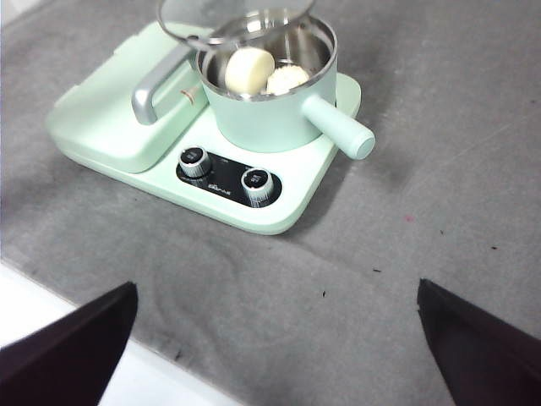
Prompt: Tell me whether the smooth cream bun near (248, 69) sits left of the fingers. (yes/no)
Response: Yes

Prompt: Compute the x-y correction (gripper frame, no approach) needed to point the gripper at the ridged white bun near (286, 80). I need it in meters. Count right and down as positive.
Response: (0.010, -0.044)

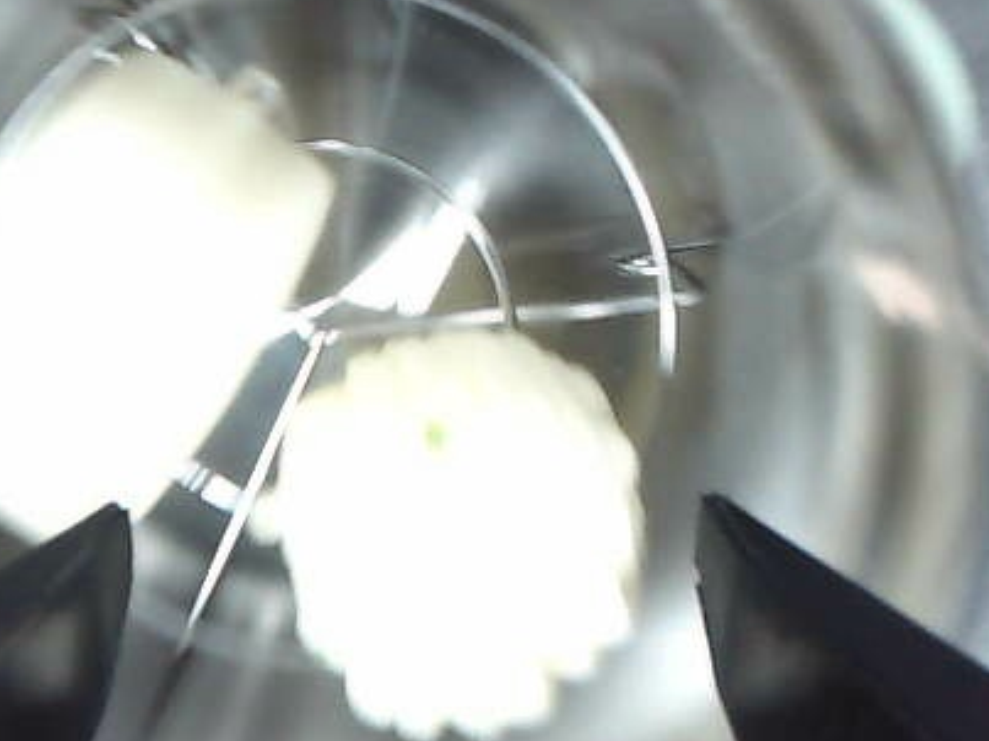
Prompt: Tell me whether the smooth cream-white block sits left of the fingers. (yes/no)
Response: Yes

